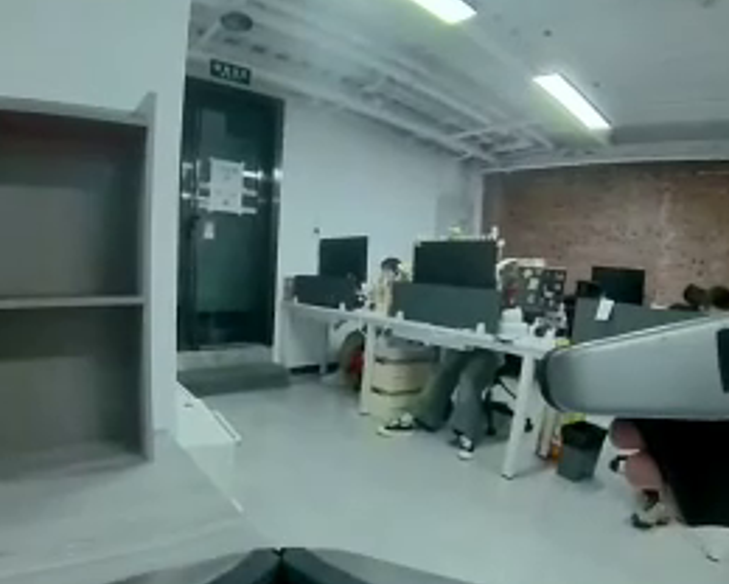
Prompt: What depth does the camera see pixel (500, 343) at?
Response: I'd say 244.4 cm.

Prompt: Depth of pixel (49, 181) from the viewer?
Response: Around 59.6 cm.

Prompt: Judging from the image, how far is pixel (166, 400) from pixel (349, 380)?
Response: About 342.2 cm apart.

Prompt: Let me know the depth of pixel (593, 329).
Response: Looks like 214.3 cm.

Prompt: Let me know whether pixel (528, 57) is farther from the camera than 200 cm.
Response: Yes.

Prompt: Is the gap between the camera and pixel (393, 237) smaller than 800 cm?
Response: Yes.

